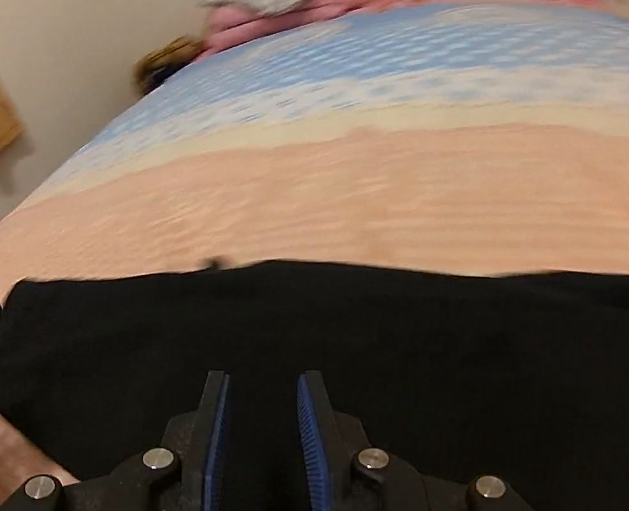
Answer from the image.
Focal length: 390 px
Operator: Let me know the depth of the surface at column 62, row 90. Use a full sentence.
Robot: The surface at column 62, row 90 appears at a camera distance of 1.460 m.
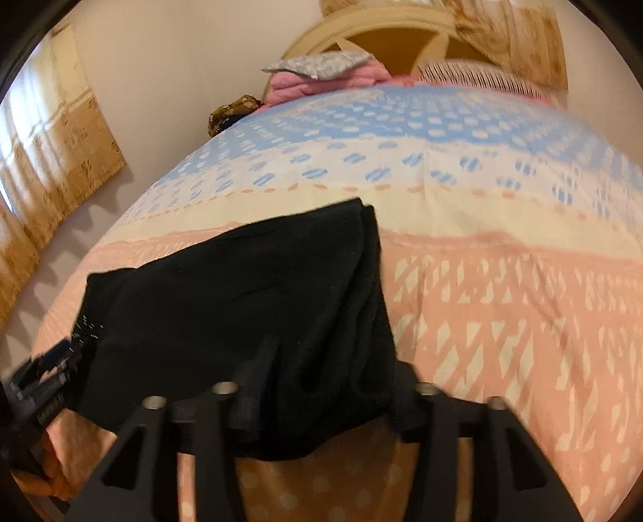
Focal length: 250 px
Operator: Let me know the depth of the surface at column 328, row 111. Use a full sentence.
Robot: The surface at column 328, row 111 appears at a camera distance of 0.545 m.
